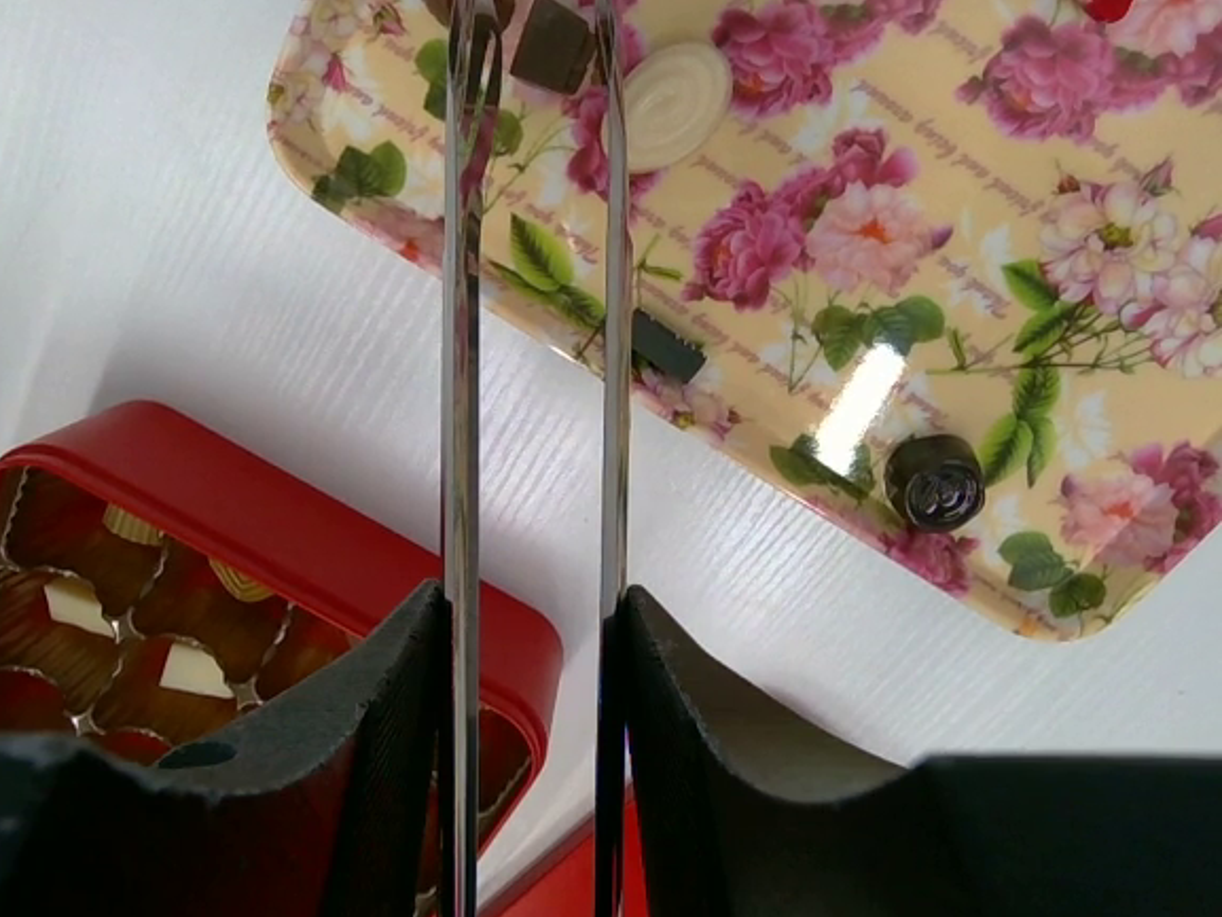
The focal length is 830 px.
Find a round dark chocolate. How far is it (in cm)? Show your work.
Position in the image: (932, 479)
Opposite edges: (935, 437), (935, 530)
Size in the image = 530 − 437 = 93 px
Actual size ≈ 2.8 cm
Distance from the camera = focal length × actual size / size in the image = 830 × 2.8 / 93 = 25.0 cm
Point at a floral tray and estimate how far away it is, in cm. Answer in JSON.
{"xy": [947, 214], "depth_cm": 22.7}
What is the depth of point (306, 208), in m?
0.250
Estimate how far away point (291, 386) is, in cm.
27.1
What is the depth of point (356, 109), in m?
0.236
